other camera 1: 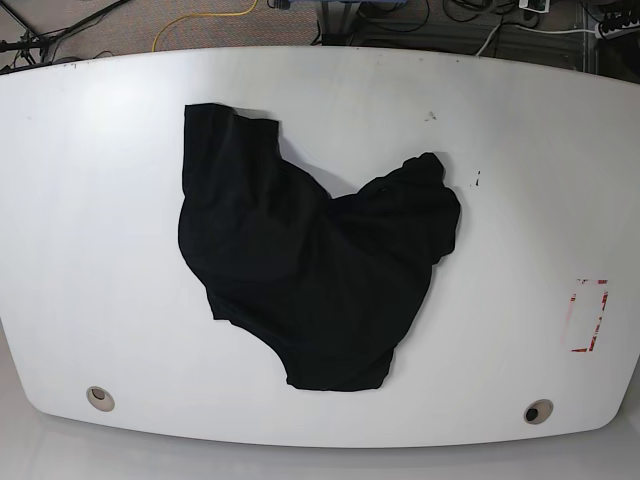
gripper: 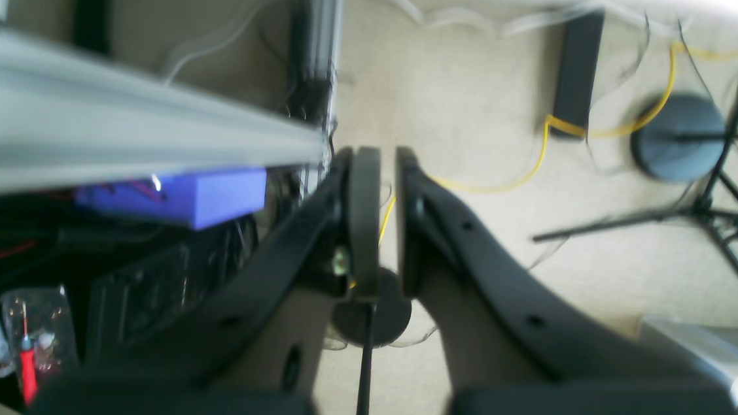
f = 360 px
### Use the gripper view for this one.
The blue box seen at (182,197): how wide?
Around 34 millimeters.

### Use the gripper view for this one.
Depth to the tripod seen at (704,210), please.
Around 929 millimeters.

